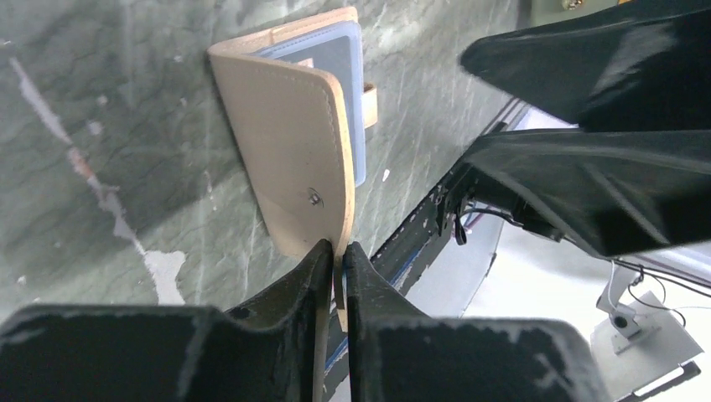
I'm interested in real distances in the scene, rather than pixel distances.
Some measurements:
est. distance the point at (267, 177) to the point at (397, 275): 0.26 m.
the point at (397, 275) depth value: 0.38 m.
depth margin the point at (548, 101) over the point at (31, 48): 0.06 m.
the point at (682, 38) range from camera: 0.12 m.
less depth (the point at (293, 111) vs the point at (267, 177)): The point at (293, 111).
